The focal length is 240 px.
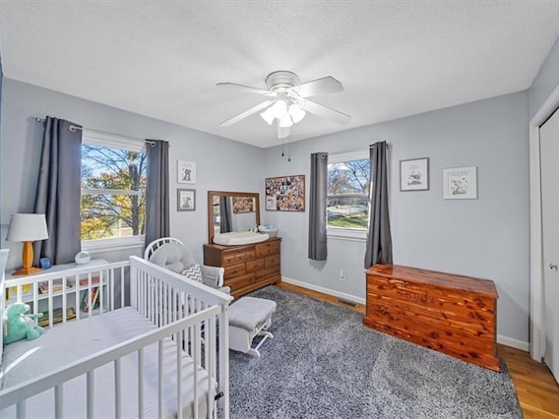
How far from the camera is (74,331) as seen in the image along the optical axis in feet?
5.52

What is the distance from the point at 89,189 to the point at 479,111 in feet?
13.6

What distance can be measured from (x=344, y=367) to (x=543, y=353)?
67.1 inches

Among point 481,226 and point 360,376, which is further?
point 481,226

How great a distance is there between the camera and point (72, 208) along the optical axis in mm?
2402

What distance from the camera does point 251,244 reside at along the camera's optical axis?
376 cm

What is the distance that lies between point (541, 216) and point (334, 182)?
7.34ft

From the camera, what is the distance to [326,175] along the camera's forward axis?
12.0 feet

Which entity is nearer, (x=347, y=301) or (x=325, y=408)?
(x=325, y=408)

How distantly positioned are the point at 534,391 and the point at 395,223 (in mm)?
1781

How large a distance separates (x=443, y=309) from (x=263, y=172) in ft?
11.1

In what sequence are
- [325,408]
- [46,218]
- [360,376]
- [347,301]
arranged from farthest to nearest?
[347,301] > [46,218] > [360,376] > [325,408]

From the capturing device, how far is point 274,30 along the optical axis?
1.47 m

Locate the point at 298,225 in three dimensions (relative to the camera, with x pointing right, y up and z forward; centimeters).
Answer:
(33, -27, 406)

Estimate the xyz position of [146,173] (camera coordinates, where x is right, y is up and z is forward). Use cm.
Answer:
(-161, 44, 300)

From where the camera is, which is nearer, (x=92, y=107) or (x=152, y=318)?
(x=152, y=318)

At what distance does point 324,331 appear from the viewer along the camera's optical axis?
2.57m

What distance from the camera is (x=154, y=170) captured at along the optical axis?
2981mm

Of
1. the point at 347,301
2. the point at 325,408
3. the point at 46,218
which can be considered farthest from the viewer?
the point at 347,301

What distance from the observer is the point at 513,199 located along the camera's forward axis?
2234 mm

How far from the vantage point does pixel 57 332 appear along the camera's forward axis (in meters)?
1.67

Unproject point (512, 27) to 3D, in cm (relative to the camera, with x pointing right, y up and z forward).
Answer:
(141, 110, 141)

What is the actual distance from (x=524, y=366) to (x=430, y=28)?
2.74 m
